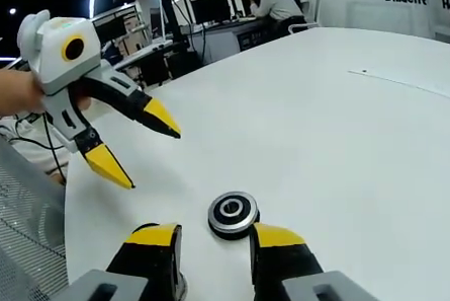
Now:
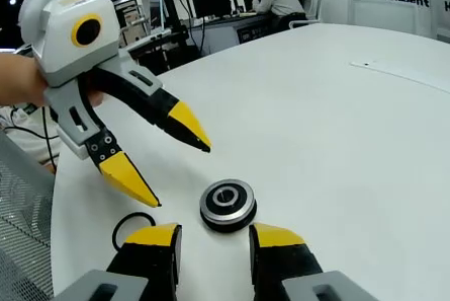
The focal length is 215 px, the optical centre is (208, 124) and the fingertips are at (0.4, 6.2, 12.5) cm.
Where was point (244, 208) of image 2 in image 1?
[248, 217]
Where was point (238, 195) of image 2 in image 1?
[242, 206]
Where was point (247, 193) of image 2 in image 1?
[251, 204]
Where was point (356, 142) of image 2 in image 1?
[351, 151]
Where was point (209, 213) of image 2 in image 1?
[217, 223]
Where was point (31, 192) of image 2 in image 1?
[38, 201]
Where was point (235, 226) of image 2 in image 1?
[240, 235]
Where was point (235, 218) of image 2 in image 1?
[240, 227]
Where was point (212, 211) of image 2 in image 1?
[220, 221]
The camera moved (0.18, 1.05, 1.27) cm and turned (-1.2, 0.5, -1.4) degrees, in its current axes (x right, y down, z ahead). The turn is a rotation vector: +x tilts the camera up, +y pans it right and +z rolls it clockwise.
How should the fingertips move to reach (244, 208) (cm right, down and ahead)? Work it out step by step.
In image 1: (248, 217)
Lens distortion: small
Without the rotation = (248, 217) rotated by (1.2, -0.5, 1.4) degrees = (244, 212)
Parallax in y = 212 − 208 = 4 px, too small to triangulate
Estimated depth ≈ 14.1 cm
Right of the camera ≈ 2.5 cm
Down from the camera ≈ 5.9 cm
From the fingertips = (right, down, depth) − fingertips = (2.5, 5.9, 14.1) − (0.4, 6.2, 12.5) = (2.1, -0.3, 1.6) cm
Between the fingers? no
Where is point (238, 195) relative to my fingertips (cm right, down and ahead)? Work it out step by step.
In image 1: (242, 206)
Lens distortion: small
Without the rotation = (242, 206) rotated by (1.2, -0.5, 1.4) degrees = (238, 202)
Parallax in y = 202 − 195 = 7 px, too small to triangulate
Estimated depth ≈ 14.9 cm
Right of the camera ≈ 2.1 cm
Down from the camera ≈ 5.1 cm
From the fingertips = (right, down, depth) − fingertips = (2.1, 5.1, 14.9) − (0.4, 6.2, 12.5) = (1.7, -1.1, 2.4) cm
Between the fingers? no
